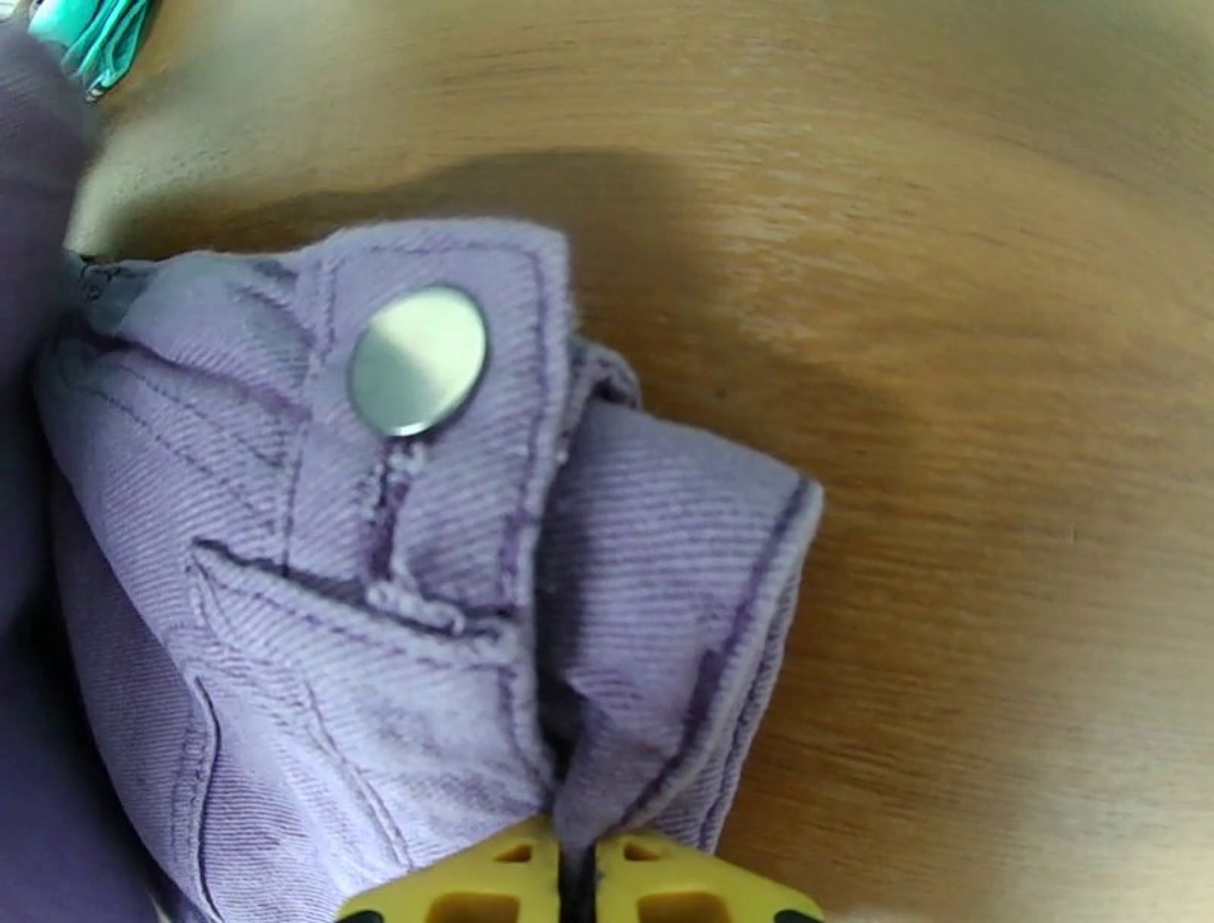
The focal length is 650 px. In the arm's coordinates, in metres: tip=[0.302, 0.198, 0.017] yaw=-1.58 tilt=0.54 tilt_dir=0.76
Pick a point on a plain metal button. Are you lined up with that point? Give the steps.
Plain metal button: pixel (416, 360)
Spot straight below the gripper: (611, 823)
Offset right in the image ≈ -0.025 m
Offset up in the image ≈ 0.069 m
Image right, in the arm's axes = (cos(yaw), sin(yaw)) = (cos(-1.58), sin(-1.58)) = (-0.009, -1.000)
Image up, in the arm's axes = (-sin(yaw), cos(yaw)) = (1.000, -0.009)
Move = offset right * image right + offset up * image up = -0.025 * (-0.009, -1.000) + 0.069 * (1.000, -0.009) = (0.069, 0.024) m
Goal = tip + move = (0.302, 0.198) + (0.069, 0.024) = (0.371, 0.222) m
Length of the move = sqrt(0.069^2 + 0.024^2) = 0.073 m
Lined up (within 0.02 m)? 0.073 >= 0.02, so no
